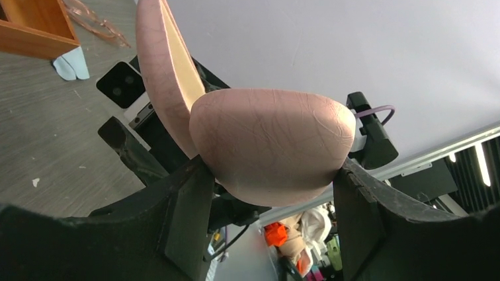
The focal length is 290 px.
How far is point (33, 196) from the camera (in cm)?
29.3
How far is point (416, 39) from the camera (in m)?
0.788
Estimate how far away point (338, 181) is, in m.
0.124
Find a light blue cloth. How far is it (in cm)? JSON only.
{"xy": [71, 66], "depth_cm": 40.7}
